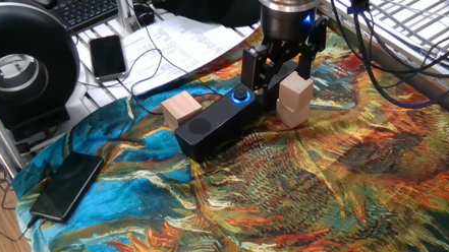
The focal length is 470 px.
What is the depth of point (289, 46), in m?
0.670
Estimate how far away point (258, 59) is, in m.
0.639
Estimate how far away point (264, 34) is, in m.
0.642
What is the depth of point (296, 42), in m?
0.671
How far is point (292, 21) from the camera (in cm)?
60.9
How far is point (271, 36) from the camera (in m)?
0.634
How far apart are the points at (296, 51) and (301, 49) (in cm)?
1.1
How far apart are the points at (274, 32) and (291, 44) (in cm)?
5.2
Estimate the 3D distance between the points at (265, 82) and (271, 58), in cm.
3.6
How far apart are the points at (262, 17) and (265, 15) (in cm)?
0.9
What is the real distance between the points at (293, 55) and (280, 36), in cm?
6.8
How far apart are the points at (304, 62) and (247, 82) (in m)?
0.118
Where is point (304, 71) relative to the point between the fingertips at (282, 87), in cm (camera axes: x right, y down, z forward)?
3.6, -2.7, 0.6
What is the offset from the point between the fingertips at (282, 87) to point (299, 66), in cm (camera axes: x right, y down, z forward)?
2.8, -3.6, 0.9
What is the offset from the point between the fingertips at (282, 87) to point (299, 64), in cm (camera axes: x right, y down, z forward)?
2.8, -3.9, 0.7
